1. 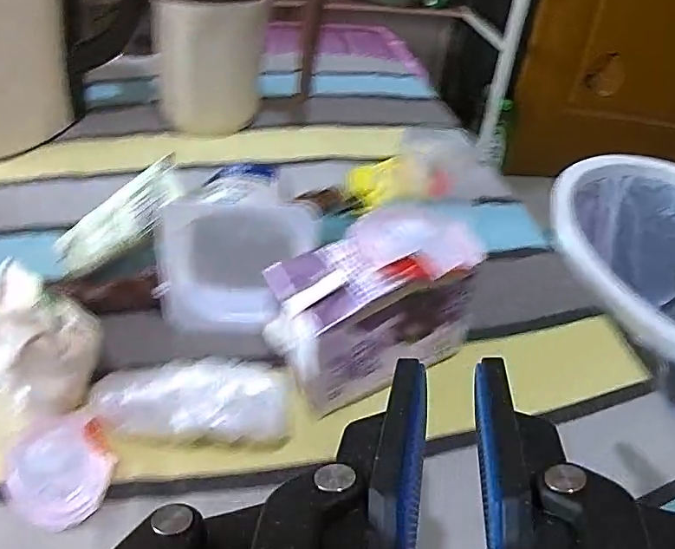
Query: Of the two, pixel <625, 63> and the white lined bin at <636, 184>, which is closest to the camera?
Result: the white lined bin at <636, 184>
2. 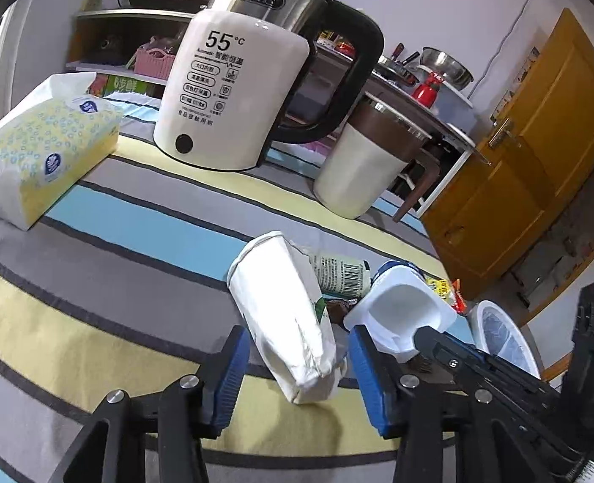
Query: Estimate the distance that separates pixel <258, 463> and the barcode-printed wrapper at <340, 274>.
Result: roughly 13.2 cm
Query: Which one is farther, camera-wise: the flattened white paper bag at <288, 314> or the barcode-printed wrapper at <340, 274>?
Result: the barcode-printed wrapper
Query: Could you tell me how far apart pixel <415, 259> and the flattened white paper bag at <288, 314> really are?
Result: roughly 25.4 cm
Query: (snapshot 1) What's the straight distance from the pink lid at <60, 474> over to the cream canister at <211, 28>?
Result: roughly 26.0 cm
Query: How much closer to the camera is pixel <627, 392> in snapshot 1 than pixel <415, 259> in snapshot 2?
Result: 10.4 cm
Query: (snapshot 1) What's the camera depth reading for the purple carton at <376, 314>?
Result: roughly 18.1 cm
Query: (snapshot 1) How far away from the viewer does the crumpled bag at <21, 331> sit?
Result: roughly 15.9 cm
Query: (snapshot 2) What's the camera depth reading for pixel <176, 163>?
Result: roughly 23.6 cm
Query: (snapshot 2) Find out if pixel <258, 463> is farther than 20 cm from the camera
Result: no
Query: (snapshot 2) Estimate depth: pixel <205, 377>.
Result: roughly 7.7 cm
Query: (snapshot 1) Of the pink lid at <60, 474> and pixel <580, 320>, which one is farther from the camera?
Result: pixel <580, 320>
